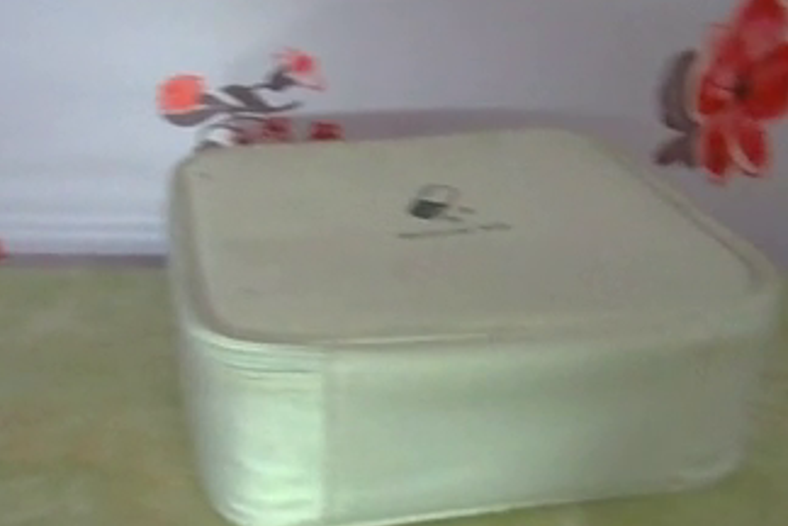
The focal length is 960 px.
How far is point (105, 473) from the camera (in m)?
0.441
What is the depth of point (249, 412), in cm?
37.3
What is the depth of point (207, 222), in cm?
45.6
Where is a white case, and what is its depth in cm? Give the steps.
Location: (468, 322)
Endpoints: (181, 348), (777, 301)
Span in pixels = √((777 - 181)² + (348 - 301)²) = 598 px
Physical span ≈ 24.6 cm
Distance from the camera = focal length × physical span / span in pixels = 960 × 24.6 / 598 = 39.5 cm
